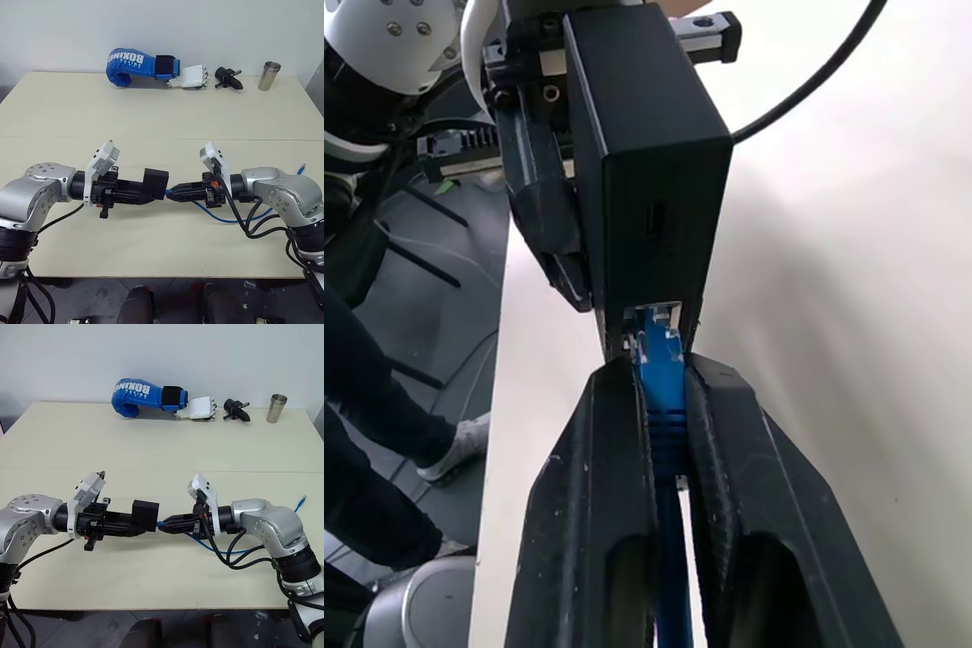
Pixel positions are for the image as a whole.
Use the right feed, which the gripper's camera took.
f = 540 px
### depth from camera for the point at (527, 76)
Depth: 12.6 centimeters.

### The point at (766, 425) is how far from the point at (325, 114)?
Roughly 23.5 centimeters in a straight line.

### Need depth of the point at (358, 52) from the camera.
19.6 centimeters or so.

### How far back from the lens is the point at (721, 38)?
The point at (721, 38) sits about 14.5 centimeters away.

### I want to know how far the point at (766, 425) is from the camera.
The point at (766, 425) sits about 7.2 centimeters away.

